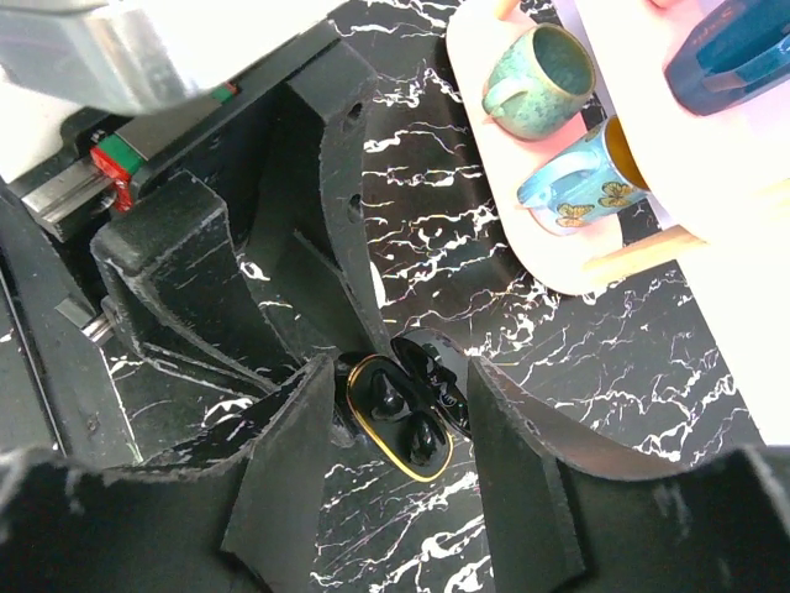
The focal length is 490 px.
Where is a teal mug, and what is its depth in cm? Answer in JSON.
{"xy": [541, 83], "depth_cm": 48.0}
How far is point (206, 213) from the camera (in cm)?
8.7
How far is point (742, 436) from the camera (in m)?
0.649
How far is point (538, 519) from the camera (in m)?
0.069
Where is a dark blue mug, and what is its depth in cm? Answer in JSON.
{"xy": [733, 58], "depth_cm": 36.3}
